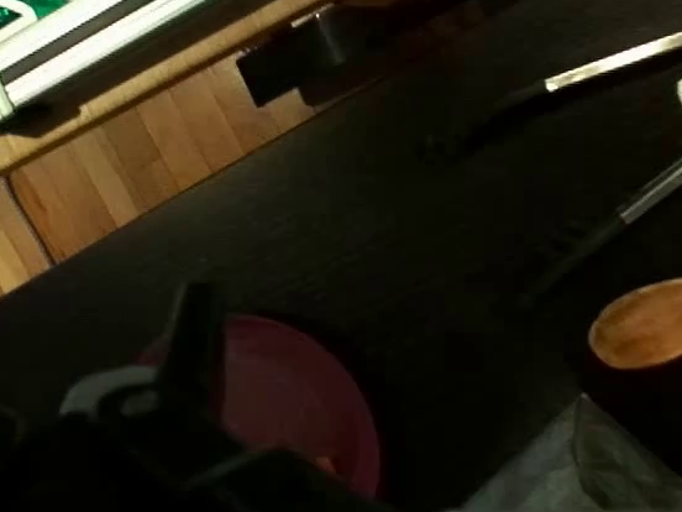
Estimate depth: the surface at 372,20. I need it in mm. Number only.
1194
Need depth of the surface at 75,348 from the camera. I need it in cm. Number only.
65.8
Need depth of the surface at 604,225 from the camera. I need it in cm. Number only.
52.8
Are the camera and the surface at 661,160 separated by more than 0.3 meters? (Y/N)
Y.
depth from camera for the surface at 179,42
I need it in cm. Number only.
52.2
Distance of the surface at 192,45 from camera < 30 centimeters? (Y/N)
N.
